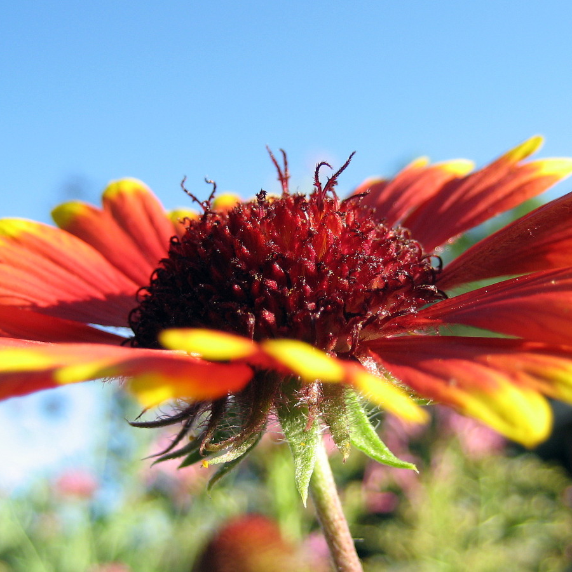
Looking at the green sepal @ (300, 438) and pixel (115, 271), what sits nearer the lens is the green sepal @ (300, 438).
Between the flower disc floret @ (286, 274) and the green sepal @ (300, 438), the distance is 1.6 centimeters.
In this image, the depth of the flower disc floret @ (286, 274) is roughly 6.8 centimeters.
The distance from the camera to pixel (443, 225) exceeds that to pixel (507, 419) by 5.0 centimeters.
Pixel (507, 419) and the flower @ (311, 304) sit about 2.7 centimeters from each other.
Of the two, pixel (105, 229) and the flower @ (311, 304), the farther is pixel (105, 229).
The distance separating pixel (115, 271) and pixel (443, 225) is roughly 4.2 centimeters.
